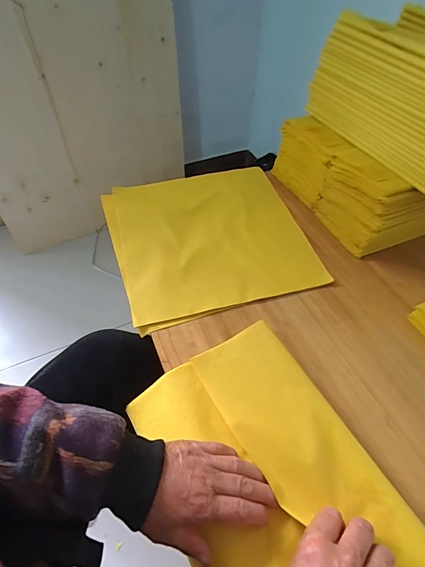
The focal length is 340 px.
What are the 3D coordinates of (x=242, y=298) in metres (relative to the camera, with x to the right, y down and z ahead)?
(0.044, 0.022, 0.502)

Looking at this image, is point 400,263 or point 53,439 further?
point 400,263

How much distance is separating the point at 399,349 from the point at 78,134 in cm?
94.2

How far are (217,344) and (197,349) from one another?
0.085 feet

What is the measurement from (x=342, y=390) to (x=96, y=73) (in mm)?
919

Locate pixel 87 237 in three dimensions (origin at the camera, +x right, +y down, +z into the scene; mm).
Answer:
(-419, -153, 1154)

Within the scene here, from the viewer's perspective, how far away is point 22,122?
3.194 feet

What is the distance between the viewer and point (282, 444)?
0.37m

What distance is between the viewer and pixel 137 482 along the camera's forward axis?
0.29 m

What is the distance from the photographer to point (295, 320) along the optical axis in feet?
1.57

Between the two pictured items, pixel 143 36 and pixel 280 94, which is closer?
pixel 143 36

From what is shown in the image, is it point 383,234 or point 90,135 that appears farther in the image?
point 90,135

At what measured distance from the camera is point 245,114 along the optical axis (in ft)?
4.24

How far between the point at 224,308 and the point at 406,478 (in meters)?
0.28

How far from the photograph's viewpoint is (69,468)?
0.28 meters

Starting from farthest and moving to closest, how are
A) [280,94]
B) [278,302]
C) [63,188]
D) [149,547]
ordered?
[280,94] → [63,188] → [149,547] → [278,302]

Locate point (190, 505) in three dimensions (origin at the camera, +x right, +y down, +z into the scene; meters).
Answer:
(-0.019, 0.192, 0.298)

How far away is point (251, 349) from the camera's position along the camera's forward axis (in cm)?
43.5

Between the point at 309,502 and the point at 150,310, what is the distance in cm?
29.0

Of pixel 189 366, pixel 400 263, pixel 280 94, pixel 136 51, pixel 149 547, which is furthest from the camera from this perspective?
pixel 280 94

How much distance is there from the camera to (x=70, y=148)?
97.0 centimetres

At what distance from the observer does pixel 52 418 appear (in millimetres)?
290

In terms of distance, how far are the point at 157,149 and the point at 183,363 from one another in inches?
34.52
